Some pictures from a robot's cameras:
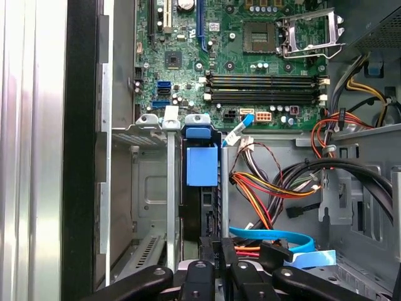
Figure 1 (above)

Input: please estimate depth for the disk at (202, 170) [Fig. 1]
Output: Around 6.6 inches.
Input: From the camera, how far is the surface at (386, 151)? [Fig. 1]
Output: About 8.6 inches from the camera.
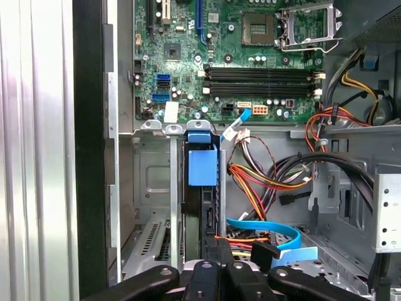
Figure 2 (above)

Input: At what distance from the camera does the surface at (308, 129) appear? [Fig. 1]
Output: Maybe 12.4 inches.
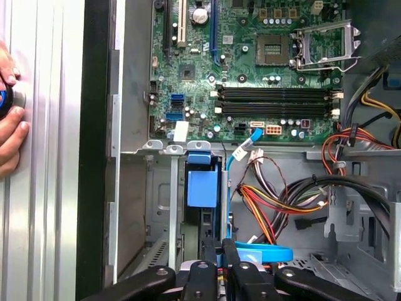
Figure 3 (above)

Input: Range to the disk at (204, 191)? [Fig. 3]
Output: I'd say 7.1 inches.
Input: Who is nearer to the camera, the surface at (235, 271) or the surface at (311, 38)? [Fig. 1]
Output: The surface at (235, 271), by the look of it.
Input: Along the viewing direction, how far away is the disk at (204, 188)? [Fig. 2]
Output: I'd estimate 7.4 inches.
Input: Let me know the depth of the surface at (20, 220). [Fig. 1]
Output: Approximately 12.5 inches.
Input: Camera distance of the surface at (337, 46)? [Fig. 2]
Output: Maybe 12.1 inches.
